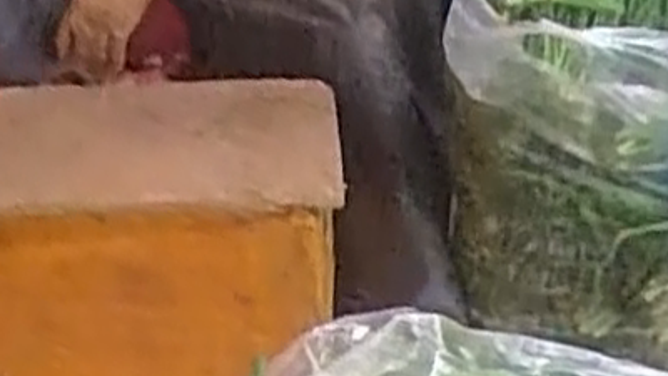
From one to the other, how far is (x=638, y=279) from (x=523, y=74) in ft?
0.941

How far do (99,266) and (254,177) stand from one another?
0.602ft

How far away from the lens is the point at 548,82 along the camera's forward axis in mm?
1213

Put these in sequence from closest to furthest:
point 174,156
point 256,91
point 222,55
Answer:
point 174,156 → point 256,91 → point 222,55

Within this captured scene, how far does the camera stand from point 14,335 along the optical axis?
1327mm

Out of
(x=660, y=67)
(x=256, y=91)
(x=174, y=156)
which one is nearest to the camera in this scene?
(x=660, y=67)

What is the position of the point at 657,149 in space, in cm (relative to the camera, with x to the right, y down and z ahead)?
(33.6, -4.0, 125.0)

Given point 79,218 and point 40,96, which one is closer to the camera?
point 79,218

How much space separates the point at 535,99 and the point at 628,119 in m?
0.096

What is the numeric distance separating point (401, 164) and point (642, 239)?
0.340m

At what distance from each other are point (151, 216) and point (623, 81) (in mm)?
480

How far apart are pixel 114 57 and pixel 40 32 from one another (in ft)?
0.431

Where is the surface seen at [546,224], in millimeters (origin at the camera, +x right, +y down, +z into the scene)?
(237, 41, 1343)

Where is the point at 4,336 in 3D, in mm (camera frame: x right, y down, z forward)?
(-358, 162, 1329)

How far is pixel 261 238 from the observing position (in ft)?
3.937

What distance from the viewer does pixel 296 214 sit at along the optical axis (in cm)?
122.0

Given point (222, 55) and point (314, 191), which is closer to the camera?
point (314, 191)

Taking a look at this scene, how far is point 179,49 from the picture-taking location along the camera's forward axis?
5.651ft

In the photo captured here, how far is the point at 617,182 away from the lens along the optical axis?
1.266 metres

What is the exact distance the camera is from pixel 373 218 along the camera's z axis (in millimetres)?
1553

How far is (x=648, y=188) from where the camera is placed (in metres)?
1.261

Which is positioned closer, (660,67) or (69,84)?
(660,67)

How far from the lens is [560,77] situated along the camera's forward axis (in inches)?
47.06
